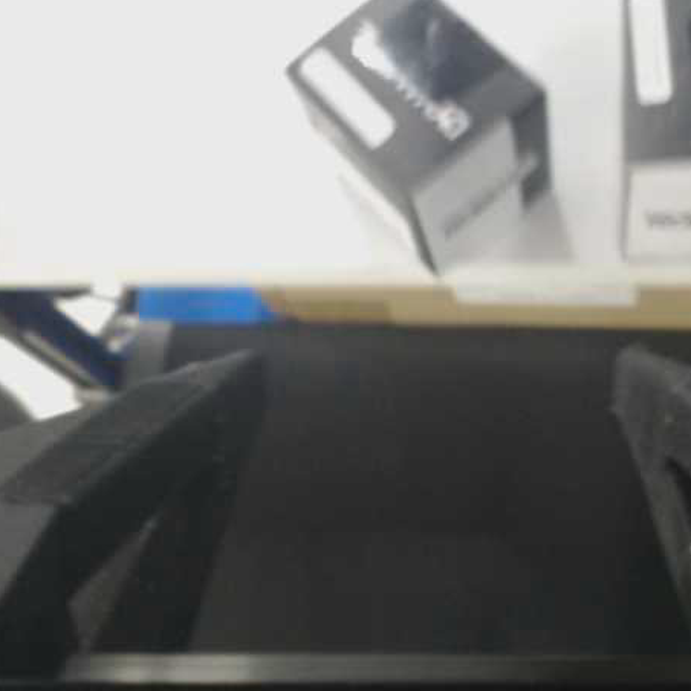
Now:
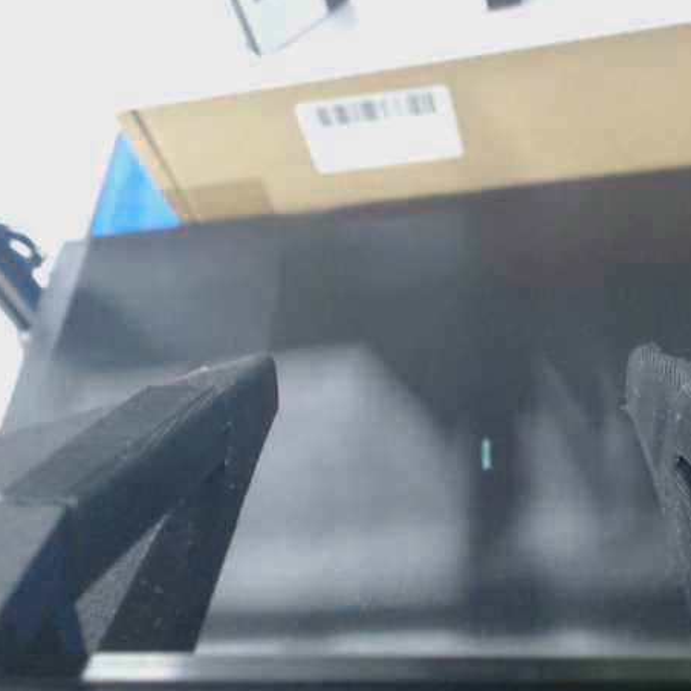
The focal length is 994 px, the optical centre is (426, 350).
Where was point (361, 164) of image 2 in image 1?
[508, 302]
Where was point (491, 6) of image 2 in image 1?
out of view
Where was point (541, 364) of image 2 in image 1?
out of view
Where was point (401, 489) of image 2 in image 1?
out of view
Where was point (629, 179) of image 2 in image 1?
out of view
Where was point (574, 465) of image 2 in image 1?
out of view
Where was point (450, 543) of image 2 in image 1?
out of view
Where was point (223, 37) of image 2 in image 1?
[383, 224]
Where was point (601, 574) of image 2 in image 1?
out of view
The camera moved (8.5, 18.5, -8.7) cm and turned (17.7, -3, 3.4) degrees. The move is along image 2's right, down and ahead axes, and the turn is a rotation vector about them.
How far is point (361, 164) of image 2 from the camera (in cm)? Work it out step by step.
Same point in image 1: (508, 302)
Lens distortion: small
Corrected for the turn = (508, 302) rotated by (-17.7, 3, -3.4) degrees = (571, 609)
Shift in y = 609 - 164 = 445 px
Pixels from centre = 609 - 350 = 259 px
Depth = (focal length * move down - pixels from centre * move ahead) / shift = (994 * 18.5 - 259 * (-8.7)) / 445 = (18389 - (-2253.3)) / 445 = 20642.3 / 445 = 46.4 cm
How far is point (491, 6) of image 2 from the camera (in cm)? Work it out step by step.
Same point in image 1: out of view, so can't triangulate
Depth: about 37.2 cm
